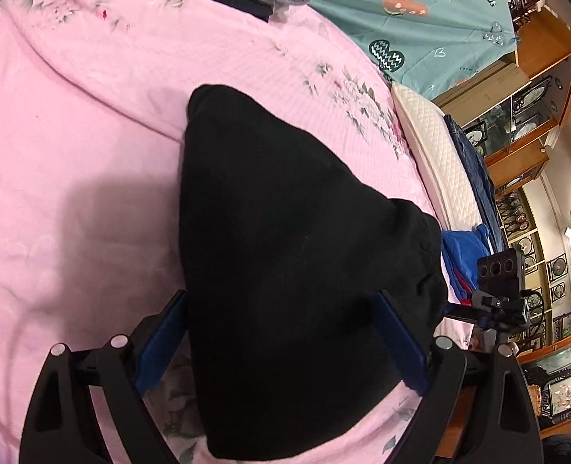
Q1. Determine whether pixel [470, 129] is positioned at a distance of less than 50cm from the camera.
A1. nope

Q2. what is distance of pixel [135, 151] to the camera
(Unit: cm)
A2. 13.1cm

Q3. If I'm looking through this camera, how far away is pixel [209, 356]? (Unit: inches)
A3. 4.1in

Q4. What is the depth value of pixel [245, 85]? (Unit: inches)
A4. 8.7in

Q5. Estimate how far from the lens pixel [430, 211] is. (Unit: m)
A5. 0.553m

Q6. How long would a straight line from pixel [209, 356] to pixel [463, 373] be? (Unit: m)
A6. 0.109m

